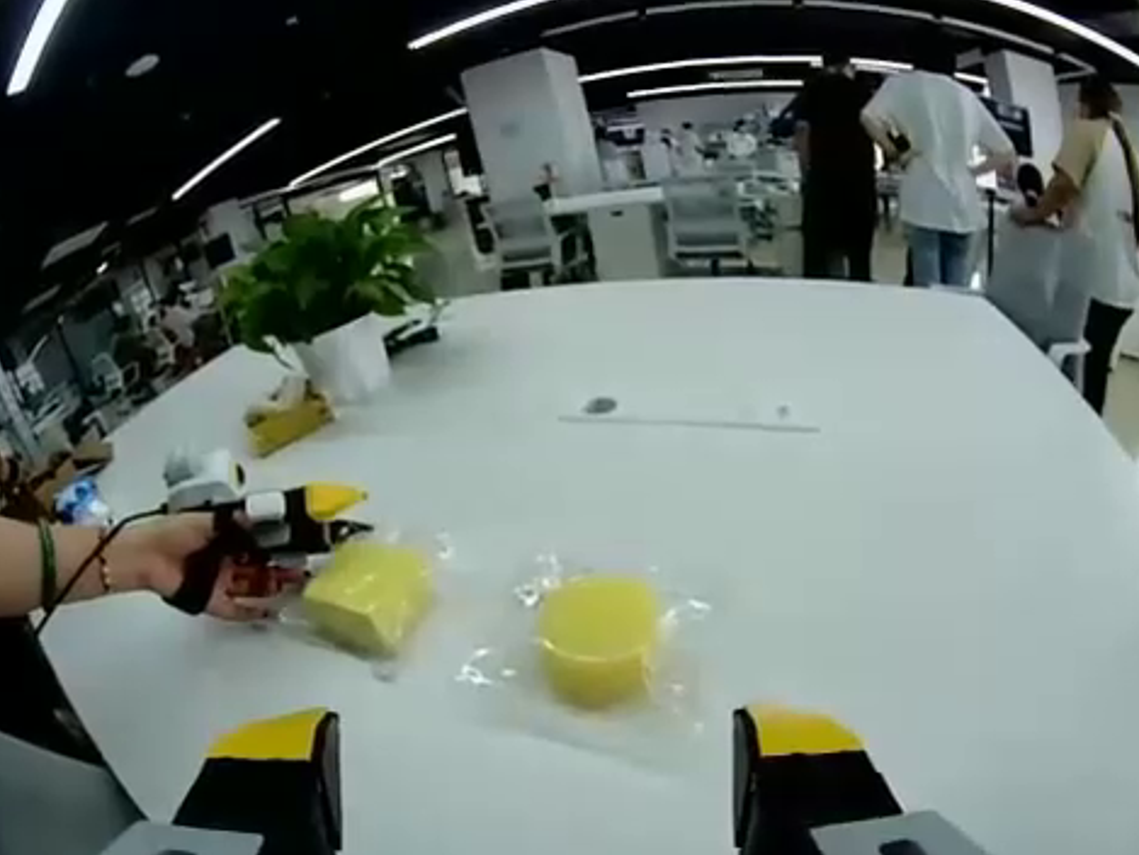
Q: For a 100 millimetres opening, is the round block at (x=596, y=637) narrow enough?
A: yes
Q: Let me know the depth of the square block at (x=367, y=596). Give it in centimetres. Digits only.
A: 36.0
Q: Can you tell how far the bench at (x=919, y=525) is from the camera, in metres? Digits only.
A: 0.331
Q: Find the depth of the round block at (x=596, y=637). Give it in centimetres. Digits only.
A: 29.2
